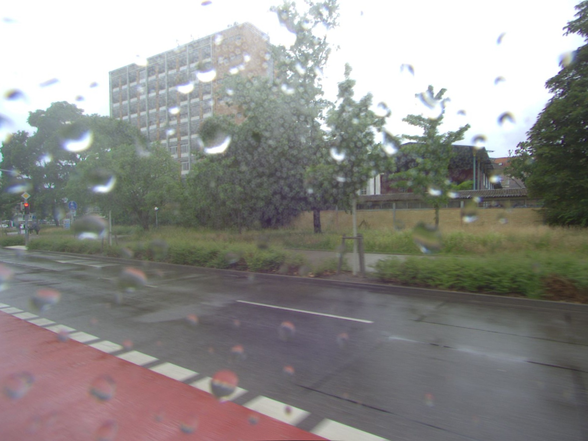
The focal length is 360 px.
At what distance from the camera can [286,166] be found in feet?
71.6

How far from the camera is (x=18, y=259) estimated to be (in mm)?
16387

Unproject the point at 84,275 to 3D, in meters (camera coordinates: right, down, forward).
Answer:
(-6.55, 1.66, 11.32)

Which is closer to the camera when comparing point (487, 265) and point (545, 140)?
point (487, 265)

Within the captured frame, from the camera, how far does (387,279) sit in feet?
30.8

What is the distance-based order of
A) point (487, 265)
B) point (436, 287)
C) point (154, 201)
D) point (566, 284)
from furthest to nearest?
point (154, 201), point (436, 287), point (487, 265), point (566, 284)

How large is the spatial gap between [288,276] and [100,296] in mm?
4913

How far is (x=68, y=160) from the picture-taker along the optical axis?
66415 millimetres

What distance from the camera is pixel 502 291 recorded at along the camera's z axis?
24.9ft

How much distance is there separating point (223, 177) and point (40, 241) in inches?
486

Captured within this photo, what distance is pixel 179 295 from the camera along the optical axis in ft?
26.9

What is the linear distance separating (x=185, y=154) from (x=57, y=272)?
7048 cm

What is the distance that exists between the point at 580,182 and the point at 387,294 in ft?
41.6

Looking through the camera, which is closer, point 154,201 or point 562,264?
point 562,264

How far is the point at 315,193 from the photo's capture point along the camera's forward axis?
70.7 ft

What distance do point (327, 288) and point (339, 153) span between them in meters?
3.55

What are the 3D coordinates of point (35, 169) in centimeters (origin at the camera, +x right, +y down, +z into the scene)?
(-3784, -722, 5342)

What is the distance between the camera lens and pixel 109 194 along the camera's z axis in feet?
61.7

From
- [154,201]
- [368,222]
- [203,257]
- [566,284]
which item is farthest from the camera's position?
[154,201]

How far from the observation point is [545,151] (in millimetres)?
15640

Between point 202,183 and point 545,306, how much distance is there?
1725 centimetres

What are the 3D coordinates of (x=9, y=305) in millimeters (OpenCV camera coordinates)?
(-5552, 1599, 7059)

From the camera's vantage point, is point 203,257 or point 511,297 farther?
point 203,257
